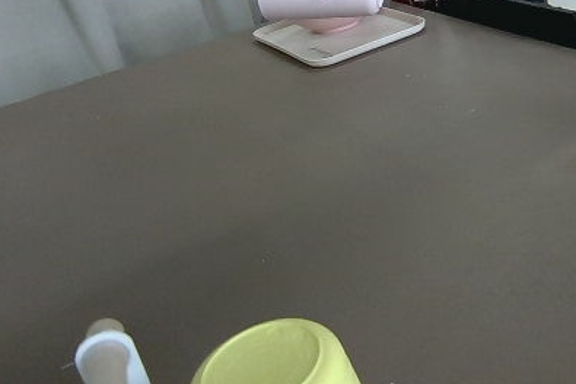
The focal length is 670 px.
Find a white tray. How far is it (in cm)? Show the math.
Pixel: (384, 28)
Edge pixels: (273, 47), (422, 28)
Span in pixels = √((422 − 273)² + (47 − 28)²) = 150 px
Physical span ≈ 25.8 cm
Depth = focal length × physical span ÷ span in pixels = 670 × 25.8 ÷ 150 = 115.2 cm
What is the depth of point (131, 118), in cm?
100.2
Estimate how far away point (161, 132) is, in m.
0.927
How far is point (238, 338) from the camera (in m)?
0.252
